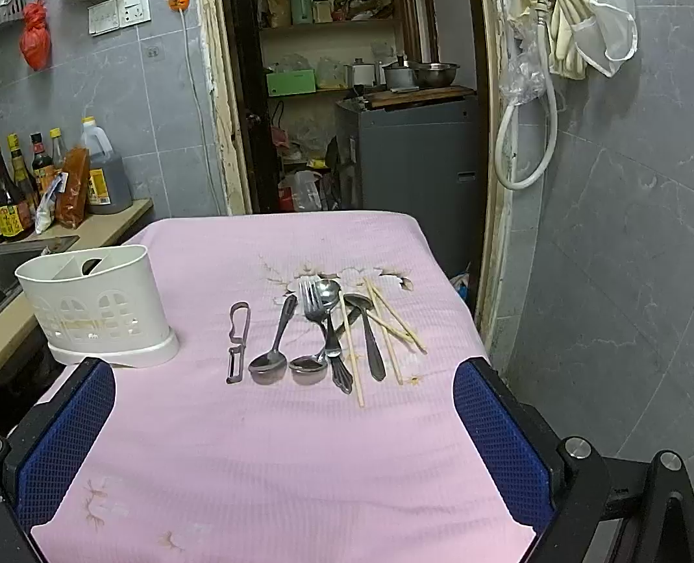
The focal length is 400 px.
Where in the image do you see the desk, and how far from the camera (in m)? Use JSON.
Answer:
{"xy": [279, 458], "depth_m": 0.304}

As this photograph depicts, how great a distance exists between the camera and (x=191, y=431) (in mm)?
328

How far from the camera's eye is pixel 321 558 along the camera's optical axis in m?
0.222

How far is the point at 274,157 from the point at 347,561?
1.739 meters

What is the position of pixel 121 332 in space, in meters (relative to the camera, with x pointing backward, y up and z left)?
(-0.386, -0.061, 0.244)

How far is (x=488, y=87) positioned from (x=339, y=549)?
1.054m

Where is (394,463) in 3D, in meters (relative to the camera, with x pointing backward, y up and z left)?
(-0.299, -0.147, -0.043)

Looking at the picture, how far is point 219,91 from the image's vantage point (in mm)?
845

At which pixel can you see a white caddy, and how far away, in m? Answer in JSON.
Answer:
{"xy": [100, 309], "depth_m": 0.366}

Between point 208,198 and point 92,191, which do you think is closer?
point 92,191

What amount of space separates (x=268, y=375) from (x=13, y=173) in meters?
0.975

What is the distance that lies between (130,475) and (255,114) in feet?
5.414

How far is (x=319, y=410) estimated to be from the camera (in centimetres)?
35.4

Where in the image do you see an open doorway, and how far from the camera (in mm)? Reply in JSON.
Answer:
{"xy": [344, 37], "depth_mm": 1943}

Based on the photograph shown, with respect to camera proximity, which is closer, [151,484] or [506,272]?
[151,484]

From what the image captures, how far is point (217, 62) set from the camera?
0.811 meters

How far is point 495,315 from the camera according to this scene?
1.214 meters

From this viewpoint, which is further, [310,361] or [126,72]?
[126,72]

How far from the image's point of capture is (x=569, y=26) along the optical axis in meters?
0.601

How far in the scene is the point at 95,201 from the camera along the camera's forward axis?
83.8 centimetres
